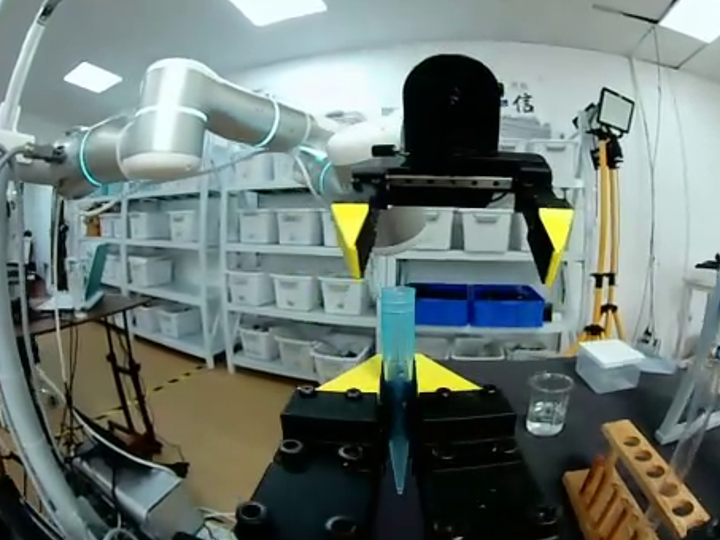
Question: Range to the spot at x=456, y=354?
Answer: I'd say 2.028 meters.

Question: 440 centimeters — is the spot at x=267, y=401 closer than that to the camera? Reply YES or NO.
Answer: YES

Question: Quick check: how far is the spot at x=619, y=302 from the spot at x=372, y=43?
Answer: Approximately 2.887 meters.

